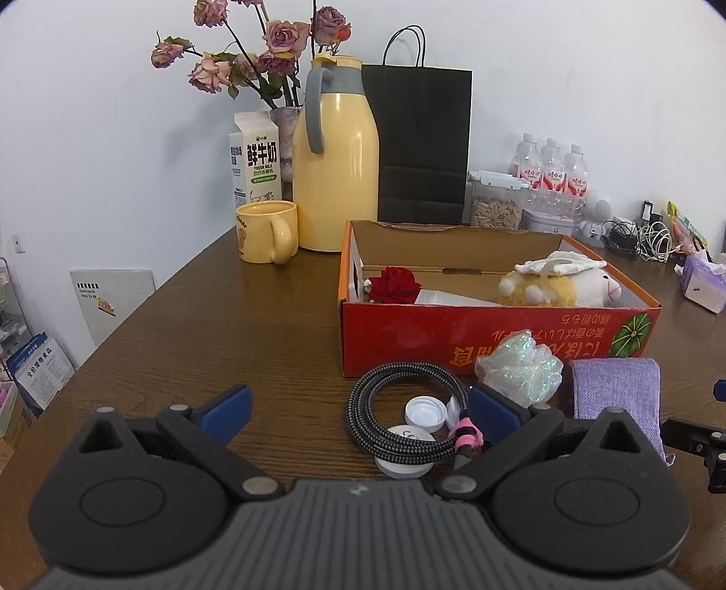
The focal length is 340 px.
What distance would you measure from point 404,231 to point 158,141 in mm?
706

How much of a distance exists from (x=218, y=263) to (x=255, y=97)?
42.9cm

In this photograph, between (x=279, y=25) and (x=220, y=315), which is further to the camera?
(x=279, y=25)

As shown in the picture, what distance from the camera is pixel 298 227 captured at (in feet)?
1.736

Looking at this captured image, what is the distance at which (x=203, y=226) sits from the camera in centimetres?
79.4

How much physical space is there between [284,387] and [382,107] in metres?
0.530

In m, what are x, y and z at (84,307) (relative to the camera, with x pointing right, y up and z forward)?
(-1.022, -0.013, 0.946)

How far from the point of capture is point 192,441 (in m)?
0.072

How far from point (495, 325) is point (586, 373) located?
0.316 feet

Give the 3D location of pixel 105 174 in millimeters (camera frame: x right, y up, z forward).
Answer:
(-745, 378, 725)

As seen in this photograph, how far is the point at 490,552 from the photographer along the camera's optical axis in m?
0.040

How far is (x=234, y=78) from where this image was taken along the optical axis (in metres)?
0.474

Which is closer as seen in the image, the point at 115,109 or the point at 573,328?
the point at 573,328

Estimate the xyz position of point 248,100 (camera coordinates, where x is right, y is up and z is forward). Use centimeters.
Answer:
(-25.4, 46.3, 64.1)

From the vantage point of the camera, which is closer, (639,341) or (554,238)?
(639,341)

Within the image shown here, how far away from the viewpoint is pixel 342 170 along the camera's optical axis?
470 mm

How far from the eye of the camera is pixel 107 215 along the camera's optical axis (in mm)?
785

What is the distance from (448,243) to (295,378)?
28.9 cm

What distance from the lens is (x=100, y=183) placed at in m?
0.738

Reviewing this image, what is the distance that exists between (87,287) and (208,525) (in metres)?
1.271

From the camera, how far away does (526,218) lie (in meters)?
0.622

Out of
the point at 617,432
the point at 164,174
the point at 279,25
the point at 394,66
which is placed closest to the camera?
the point at 617,432

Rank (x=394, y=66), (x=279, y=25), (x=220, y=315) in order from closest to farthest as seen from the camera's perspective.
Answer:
(x=220, y=315)
(x=279, y=25)
(x=394, y=66)
